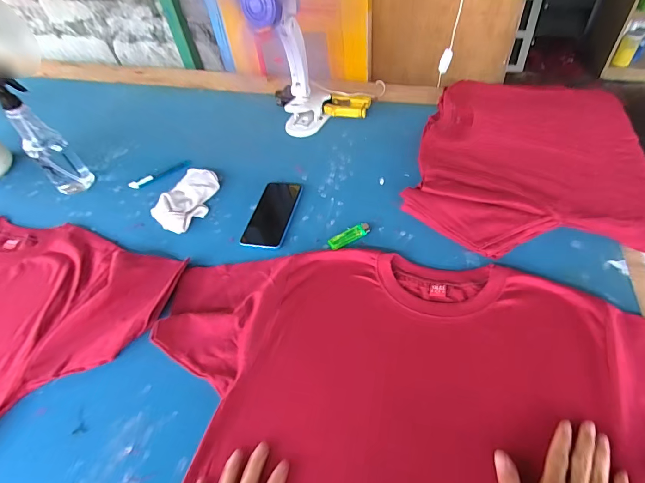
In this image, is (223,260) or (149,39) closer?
(223,260)

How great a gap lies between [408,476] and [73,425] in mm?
422

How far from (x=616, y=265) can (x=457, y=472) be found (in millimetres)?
413

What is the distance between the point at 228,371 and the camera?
0.516 meters

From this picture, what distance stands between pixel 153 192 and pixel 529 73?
2.279 metres

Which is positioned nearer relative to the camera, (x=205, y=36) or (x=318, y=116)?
(x=318, y=116)

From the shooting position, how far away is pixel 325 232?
67.5 cm

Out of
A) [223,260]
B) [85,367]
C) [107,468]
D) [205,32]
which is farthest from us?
[205,32]

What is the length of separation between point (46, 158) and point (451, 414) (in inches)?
34.00

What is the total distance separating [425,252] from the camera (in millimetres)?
603

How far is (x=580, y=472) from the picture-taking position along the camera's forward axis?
369 millimetres

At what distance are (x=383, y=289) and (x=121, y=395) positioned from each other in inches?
15.33

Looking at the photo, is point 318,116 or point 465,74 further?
point 465,74

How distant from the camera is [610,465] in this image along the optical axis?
37.3 cm

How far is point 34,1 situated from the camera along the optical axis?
1.355 metres

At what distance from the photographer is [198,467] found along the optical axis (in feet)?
1.453

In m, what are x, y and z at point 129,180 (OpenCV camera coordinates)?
(-0.404, -0.131, 0.823)

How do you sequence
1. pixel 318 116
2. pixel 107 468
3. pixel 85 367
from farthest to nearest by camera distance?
1. pixel 318 116
2. pixel 85 367
3. pixel 107 468

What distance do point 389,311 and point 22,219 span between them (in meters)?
0.736

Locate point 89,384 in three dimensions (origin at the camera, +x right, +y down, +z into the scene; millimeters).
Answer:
(-312, 195, 531)

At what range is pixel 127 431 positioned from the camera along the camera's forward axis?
488mm

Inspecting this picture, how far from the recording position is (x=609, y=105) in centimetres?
80.9

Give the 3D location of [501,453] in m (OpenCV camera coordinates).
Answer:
(0.206, 0.242, 0.398)
